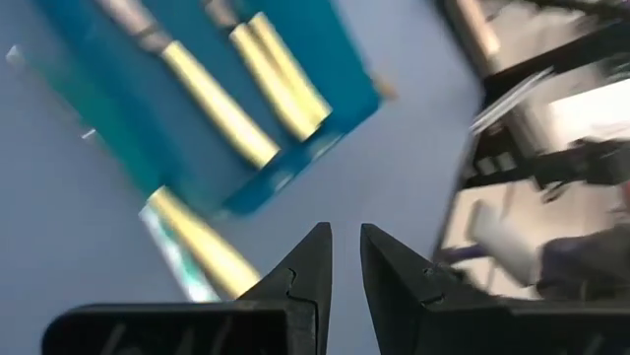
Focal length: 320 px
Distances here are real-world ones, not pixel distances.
### Please determine how far apart the spot at [76, 265] and the spot at [609, 173] are.
78.8cm.

### Please determine how far apart the spot at [109, 280] and the spot at [581, 22] are.
68.0cm.

### Please determine how far apart the spot at [376, 209] and the spot at [27, 153] are.
28.6cm.

### Is the spot at [109, 280] at a shallower depth than the spot at [609, 173]? (yes/no)
Yes.

### depth of the spot at [376, 209]
34.6cm.

### the depth at the spot at [27, 153]?
17.2cm.

### Is the spot at [581, 22] further away from the camera than the spot at [76, 265]? (yes/no)
Yes.

